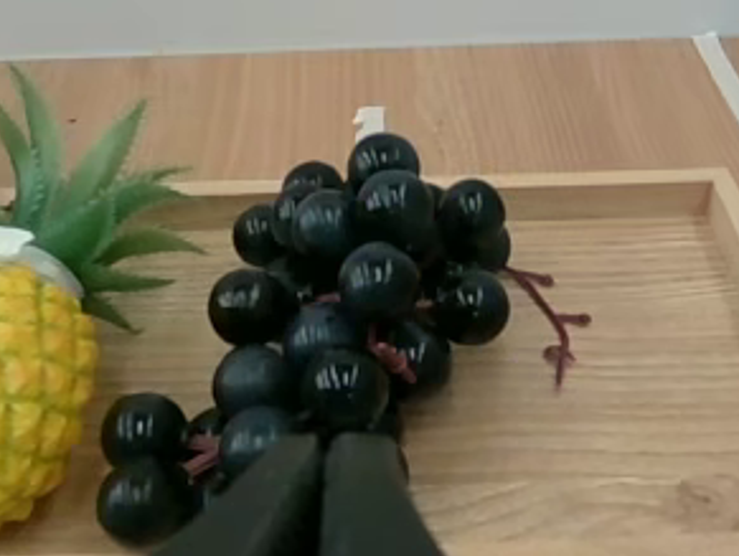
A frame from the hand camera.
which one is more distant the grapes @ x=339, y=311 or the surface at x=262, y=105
The surface at x=262, y=105 is further.
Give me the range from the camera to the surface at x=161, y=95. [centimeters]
Maybe 45.2 cm.
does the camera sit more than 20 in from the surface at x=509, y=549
No.
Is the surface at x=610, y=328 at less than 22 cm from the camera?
No.
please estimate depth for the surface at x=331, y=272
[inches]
It's about 10.7 in away.
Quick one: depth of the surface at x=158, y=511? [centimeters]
Close to 22.8 cm.
